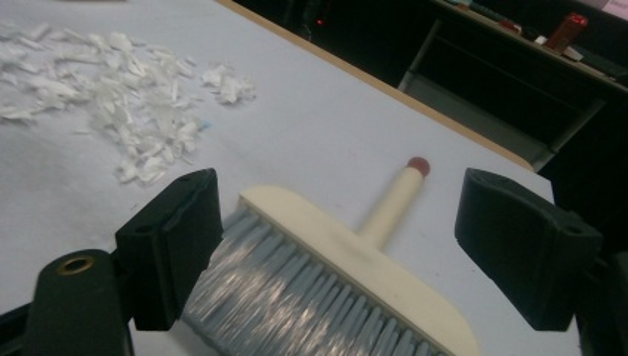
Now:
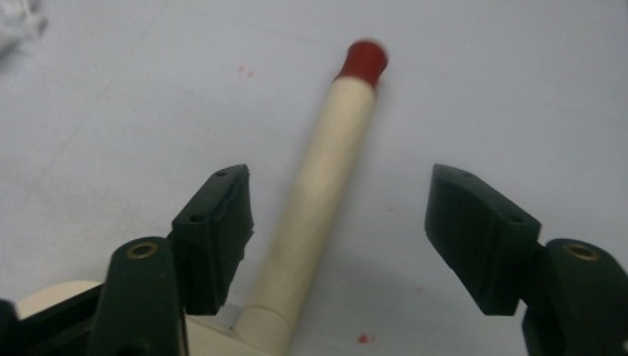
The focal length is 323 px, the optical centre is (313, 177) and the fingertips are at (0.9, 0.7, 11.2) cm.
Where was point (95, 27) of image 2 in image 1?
[279, 107]
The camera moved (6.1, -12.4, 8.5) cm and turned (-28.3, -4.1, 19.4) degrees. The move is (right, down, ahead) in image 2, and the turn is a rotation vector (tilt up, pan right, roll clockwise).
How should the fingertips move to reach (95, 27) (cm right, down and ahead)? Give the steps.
Same point in image 1: (279, 107)
Lens distortion: small
With the camera's turn undone = (279, 107) rotated by (28.3, 4.1, -19.4) degrees = (238, -76)
Shift in x = 238 - 95 = 143 px
Pixels from centre = 238 - 313 = -75 px
Depth = (focal length × move right - pixels from centre × move ahead) / shift = (323 × 6.1 - (-75) × 8.5) / 143 = (1970.3 - (-637.5)) / 143 = 2607.8 / 143 = 18.2 cm
Right of the camera ≈ -12.4 cm
Down from the camera ≈ -8.6 cm
Offset = (right, down, depth) - fingertips = (-12.4, -8.6, 18.2) - (0.9, 0.7, 11.2) = (-13.3, -9.3, 7.0) cm
If I closed now, would that point be between the fingertips? no
